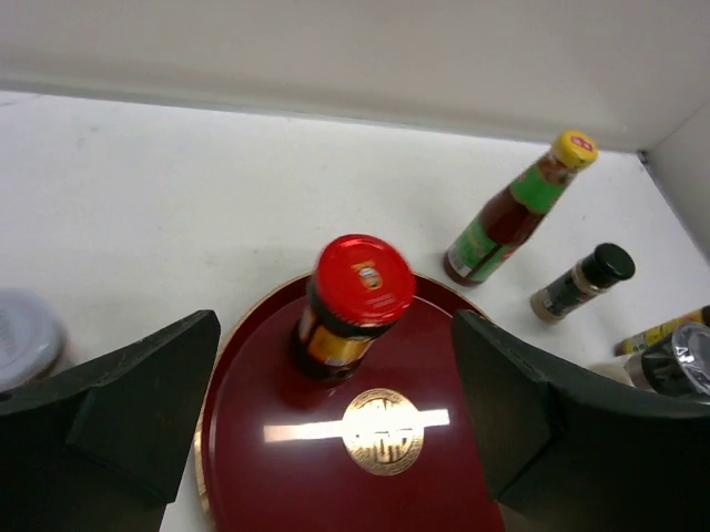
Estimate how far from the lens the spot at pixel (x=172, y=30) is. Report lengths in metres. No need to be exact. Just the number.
0.46

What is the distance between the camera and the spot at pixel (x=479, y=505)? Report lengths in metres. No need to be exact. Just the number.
0.35

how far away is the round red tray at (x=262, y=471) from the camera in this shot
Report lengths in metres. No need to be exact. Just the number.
0.33

